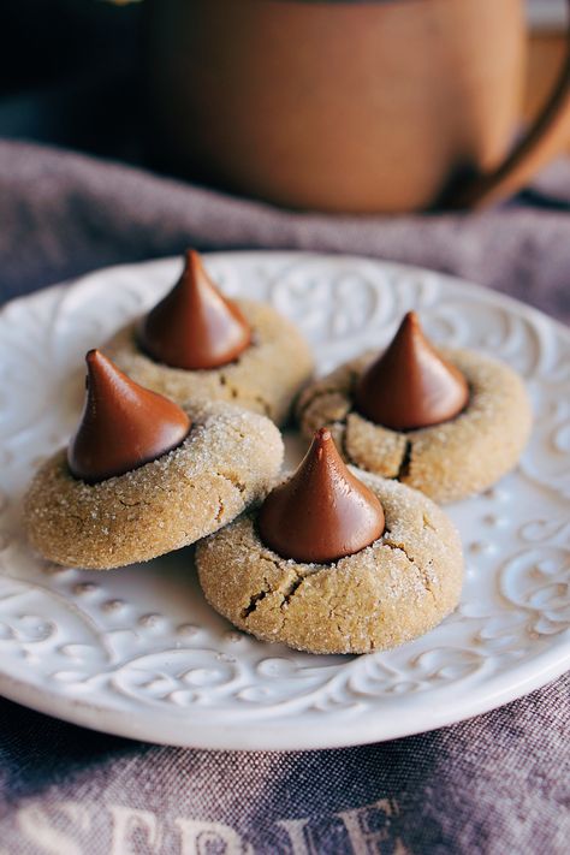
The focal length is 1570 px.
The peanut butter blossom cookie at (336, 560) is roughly 1.9 in across.
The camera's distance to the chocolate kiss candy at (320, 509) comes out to 11.6 in.
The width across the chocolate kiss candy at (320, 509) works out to 0.8 in.
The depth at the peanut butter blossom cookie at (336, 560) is 11.7 in.
